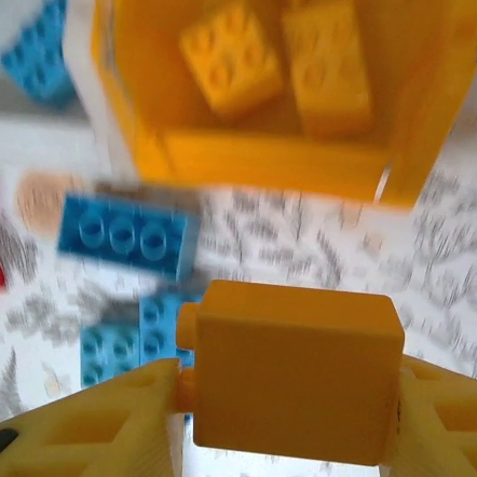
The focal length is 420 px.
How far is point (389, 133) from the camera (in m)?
0.200
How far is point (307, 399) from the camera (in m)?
0.082
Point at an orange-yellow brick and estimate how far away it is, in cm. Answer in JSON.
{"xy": [231, 58], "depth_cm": 17.0}
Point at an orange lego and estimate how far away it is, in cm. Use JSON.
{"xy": [322, 31], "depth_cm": 18.4}
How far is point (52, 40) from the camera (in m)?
0.201
